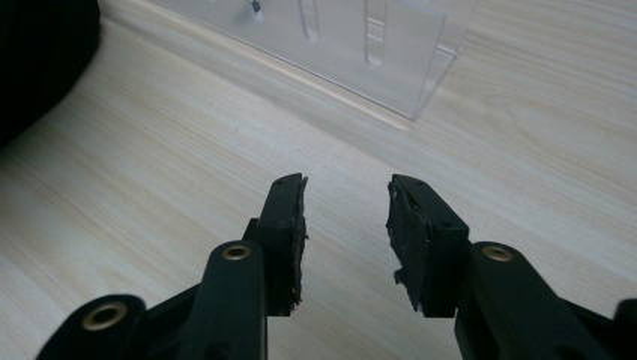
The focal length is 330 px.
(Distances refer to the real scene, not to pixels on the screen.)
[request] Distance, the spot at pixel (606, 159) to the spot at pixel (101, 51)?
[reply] 0.318 m
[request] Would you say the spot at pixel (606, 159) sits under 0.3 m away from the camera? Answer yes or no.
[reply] yes
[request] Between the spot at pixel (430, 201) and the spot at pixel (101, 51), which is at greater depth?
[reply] the spot at pixel (101, 51)
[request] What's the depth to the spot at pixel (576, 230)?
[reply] 0.154 m
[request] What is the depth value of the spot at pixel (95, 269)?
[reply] 0.157 m
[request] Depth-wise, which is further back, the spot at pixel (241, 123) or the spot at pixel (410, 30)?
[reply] the spot at pixel (241, 123)
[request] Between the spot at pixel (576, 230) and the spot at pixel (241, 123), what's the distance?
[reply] 0.181 m
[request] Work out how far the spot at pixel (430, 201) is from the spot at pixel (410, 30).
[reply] 0.088 m
